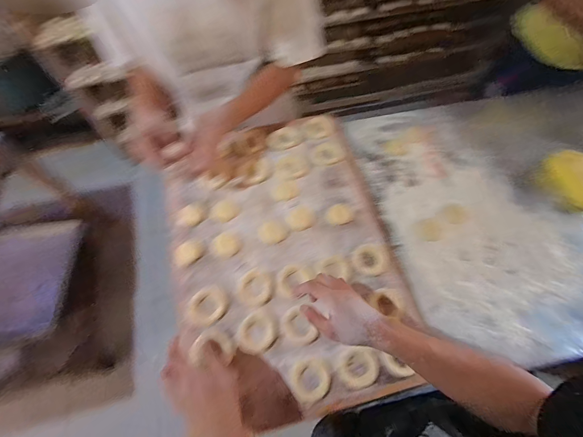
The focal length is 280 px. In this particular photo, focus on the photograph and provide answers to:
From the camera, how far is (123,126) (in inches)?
61.86

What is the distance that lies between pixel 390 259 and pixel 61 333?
5.002 feet

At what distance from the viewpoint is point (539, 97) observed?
0.82 m

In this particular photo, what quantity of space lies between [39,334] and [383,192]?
1.53m

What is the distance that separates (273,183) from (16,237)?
124.3 centimetres

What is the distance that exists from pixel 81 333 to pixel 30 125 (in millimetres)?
1049

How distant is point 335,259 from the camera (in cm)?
55.3

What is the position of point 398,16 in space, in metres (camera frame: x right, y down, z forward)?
(0.538, -1.015, 1.385)

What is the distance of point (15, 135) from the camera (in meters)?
1.30

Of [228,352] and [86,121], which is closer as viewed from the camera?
[228,352]

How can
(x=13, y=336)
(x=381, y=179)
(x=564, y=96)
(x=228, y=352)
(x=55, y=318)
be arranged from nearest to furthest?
1. (x=228, y=352)
2. (x=381, y=179)
3. (x=564, y=96)
4. (x=13, y=336)
5. (x=55, y=318)

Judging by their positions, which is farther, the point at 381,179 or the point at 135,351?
the point at 135,351

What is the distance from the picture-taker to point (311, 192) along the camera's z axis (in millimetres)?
614

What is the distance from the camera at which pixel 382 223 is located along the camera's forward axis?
0.61 meters

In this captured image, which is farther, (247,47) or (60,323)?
(60,323)

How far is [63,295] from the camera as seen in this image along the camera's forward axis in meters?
1.31

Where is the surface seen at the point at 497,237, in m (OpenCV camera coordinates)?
(0.454, 0.043, 0.610)

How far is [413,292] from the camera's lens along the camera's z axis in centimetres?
55.4

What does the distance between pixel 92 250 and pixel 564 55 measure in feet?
6.95

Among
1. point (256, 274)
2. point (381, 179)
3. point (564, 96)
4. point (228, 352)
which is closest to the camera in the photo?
point (228, 352)

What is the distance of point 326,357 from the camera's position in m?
0.48

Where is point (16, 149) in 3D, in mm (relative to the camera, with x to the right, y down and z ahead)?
(-1219, -306, 1224)

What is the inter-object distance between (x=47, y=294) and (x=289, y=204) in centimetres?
132.0
